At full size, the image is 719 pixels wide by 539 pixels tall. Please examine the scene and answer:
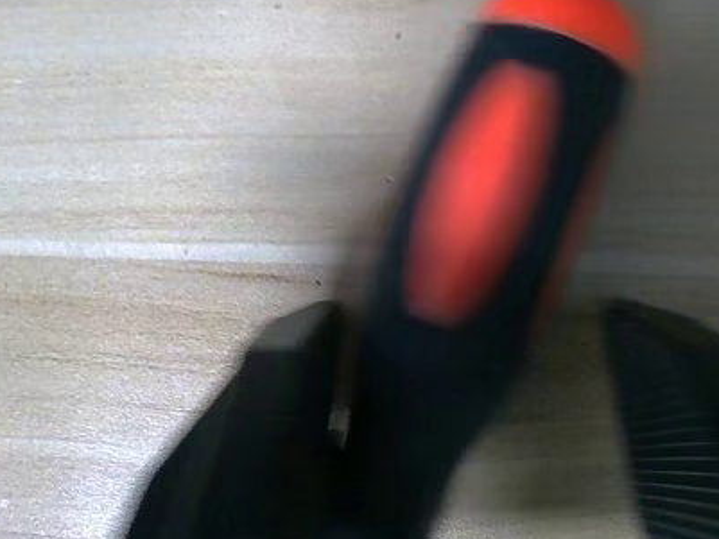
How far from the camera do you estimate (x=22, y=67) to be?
0.119 metres

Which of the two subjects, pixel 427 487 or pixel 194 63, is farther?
pixel 194 63

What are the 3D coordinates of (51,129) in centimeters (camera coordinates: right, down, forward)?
(-5.0, -2.3, 11.8)

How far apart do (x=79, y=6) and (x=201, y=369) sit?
6.3cm

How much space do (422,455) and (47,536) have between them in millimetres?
66

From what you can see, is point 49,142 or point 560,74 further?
point 49,142

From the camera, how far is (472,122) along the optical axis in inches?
3.58

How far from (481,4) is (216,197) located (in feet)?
0.172

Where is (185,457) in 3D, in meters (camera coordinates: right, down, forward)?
(-0.018, 0.019, 0.073)

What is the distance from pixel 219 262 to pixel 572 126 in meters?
0.058

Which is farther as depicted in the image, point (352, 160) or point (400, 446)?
point (352, 160)

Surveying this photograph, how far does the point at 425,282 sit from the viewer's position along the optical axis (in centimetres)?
9.0

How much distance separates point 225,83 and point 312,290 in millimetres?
37

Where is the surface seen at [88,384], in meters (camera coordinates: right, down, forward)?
(-0.043, 0.018, 0.116)

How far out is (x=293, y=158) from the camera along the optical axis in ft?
0.374

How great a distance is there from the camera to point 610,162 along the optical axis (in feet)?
0.346

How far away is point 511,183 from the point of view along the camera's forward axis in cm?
8.9

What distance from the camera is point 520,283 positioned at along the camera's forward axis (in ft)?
0.292

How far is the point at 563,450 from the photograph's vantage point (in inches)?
3.93

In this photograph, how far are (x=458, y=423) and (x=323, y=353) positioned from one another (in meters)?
0.019

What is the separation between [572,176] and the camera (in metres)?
0.092
